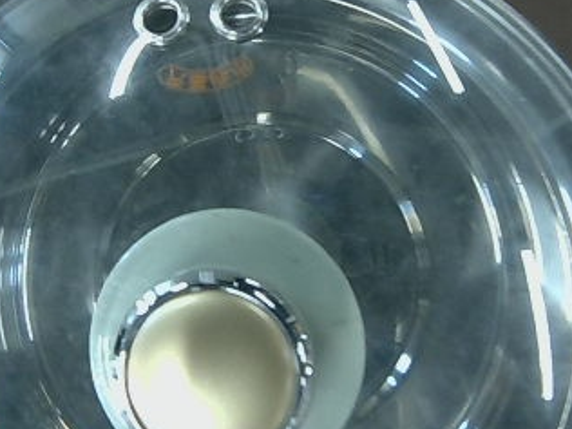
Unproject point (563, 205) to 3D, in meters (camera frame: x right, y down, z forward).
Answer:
(0.083, -0.003, 0.250)

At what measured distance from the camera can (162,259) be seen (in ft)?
0.659

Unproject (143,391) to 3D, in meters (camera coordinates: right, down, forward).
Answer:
(-0.031, 0.039, 0.189)

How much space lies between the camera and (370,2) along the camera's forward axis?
0.827 feet

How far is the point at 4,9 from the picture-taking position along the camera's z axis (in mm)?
248

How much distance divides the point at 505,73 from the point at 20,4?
5.79 inches

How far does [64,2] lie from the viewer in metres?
0.252

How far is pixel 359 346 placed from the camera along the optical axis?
0.714 feet

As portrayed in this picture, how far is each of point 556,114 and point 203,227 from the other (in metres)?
0.110

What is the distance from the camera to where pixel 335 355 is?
210 mm

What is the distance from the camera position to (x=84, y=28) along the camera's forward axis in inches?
10.23

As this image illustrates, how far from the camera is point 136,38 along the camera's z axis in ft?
0.876

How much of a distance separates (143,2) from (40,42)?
0.113 ft

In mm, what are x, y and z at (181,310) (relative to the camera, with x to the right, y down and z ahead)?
(-23, 21, 187)

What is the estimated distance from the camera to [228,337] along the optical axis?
18.7 centimetres
